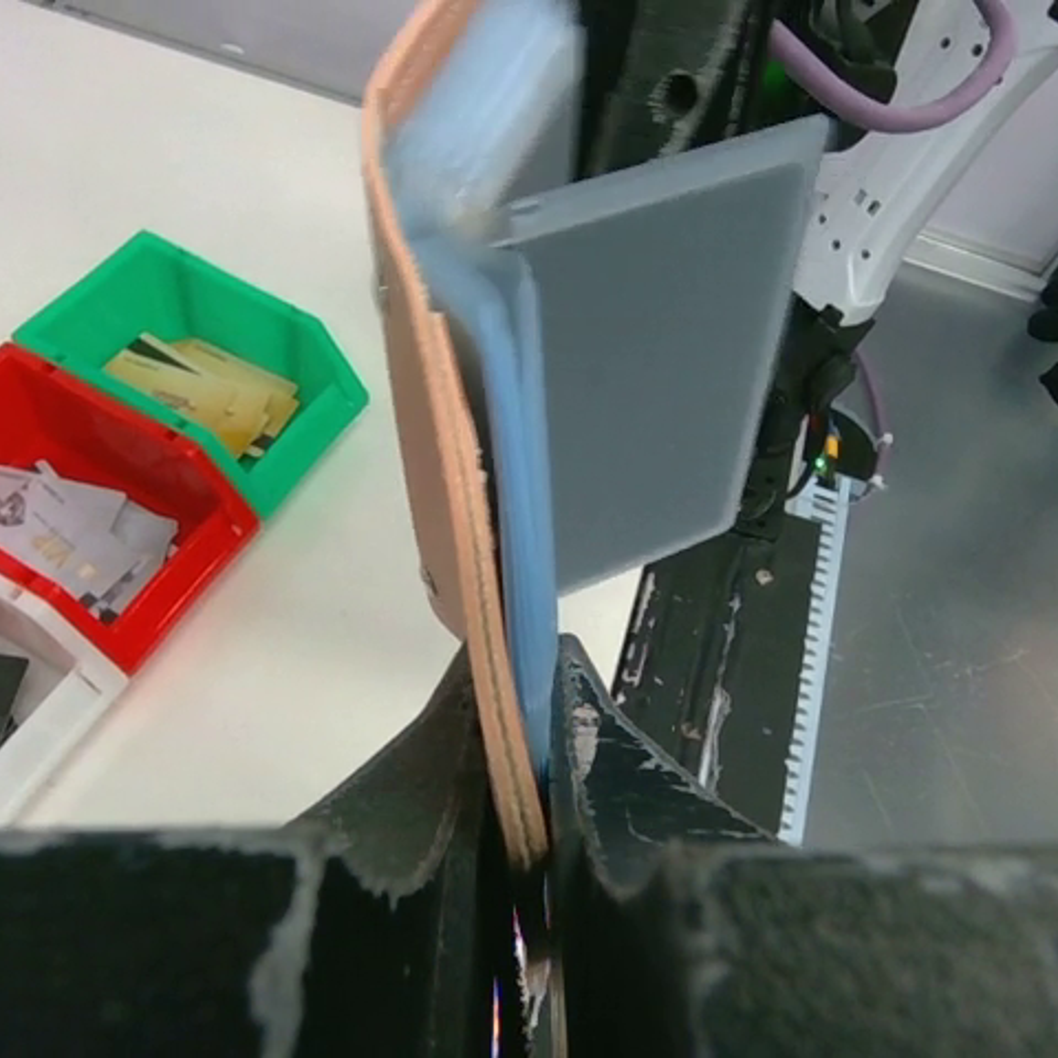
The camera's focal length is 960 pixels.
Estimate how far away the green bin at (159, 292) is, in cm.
59.7
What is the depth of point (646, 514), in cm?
17.1
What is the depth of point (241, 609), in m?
0.58
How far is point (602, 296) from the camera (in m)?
0.13
